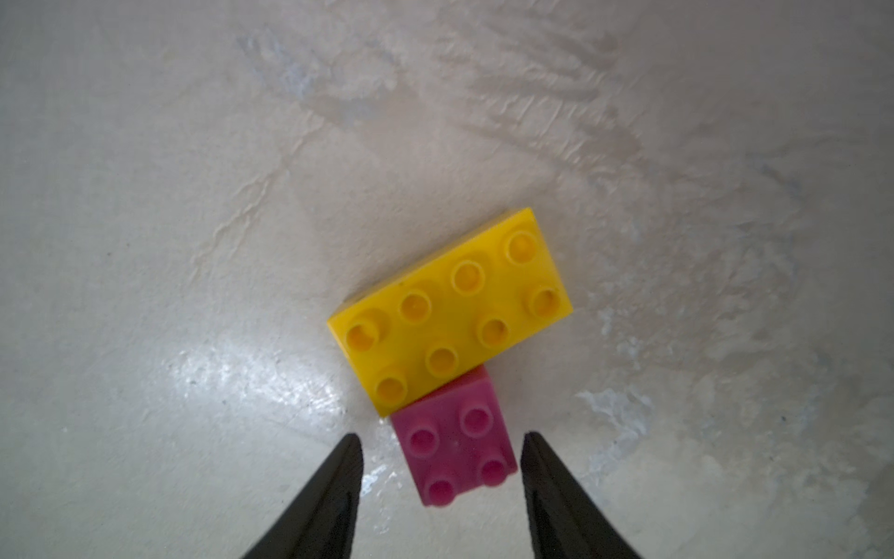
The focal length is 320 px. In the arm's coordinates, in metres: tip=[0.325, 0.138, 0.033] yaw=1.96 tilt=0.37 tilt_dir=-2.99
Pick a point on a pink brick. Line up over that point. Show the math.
Pink brick: pixel (456, 449)
Going straight down, the gripper lands at: (443, 455)
Error right in the image ≈ 0.004 m
Error up in the image ≈ 0.002 m
Image right, in the arm's axes = (cos(yaw), sin(yaw)) = (cos(1.96), sin(1.96)) = (-0.379, 0.925)
Image up, in the arm's axes = (-sin(yaw), cos(yaw)) = (-0.925, -0.379)
Move = error right * image right + error up * image up = 0.004 * (-0.379, 0.925) + 0.002 * (-0.925, -0.379) = (-0.003, 0.003) m
Target = tip + move = (0.325, 0.138) + (-0.003, 0.003) = (0.322, 0.141) m
Distance to move = sqrt((-0.003)^2 + 0.003^2) = 0.004 m
Lined up already (within 0.02 m)? 0.004 < 0.02, so yes
